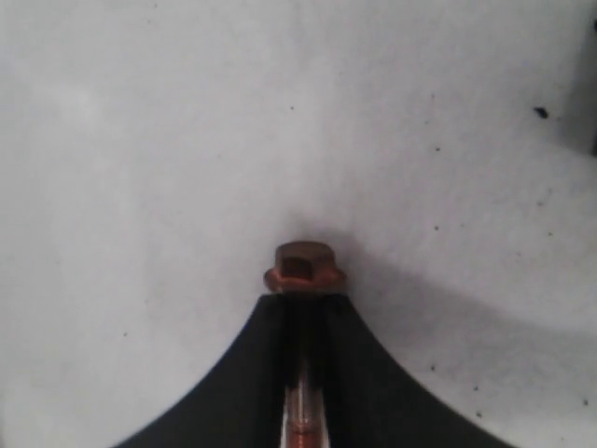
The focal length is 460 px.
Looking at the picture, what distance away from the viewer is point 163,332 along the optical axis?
5.40 inches

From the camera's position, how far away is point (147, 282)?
13.6 cm

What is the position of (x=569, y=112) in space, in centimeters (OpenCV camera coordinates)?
(6.1, -2.1, 10.5)

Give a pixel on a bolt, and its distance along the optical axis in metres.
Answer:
[305,267], 0.109 metres

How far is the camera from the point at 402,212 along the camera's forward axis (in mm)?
117

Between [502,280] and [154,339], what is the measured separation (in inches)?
3.88

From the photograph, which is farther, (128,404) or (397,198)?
(128,404)

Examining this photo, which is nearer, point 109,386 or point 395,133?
point 395,133

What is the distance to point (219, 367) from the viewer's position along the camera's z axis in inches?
3.24

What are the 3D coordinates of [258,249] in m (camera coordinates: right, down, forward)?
(-0.011, 0.013, 0.127)

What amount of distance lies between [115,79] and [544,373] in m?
0.136

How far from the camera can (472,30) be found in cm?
10.8

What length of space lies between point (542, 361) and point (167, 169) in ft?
0.358

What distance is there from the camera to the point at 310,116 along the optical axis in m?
0.119

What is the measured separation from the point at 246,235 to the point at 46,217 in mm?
64

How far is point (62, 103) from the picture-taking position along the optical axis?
0.445ft

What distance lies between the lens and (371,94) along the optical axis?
0.115 meters
